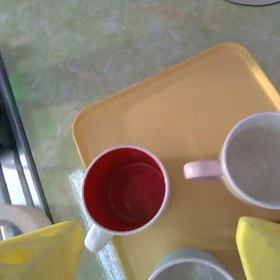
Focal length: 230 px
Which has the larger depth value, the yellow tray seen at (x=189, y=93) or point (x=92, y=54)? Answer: point (x=92, y=54)
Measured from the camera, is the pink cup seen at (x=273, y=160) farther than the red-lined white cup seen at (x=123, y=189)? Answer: No
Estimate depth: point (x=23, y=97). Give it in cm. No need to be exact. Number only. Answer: 37
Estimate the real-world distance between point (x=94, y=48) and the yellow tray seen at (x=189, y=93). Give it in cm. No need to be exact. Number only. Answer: 17
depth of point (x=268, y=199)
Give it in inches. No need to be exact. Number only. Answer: 9
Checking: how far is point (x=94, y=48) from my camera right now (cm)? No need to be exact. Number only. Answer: 37
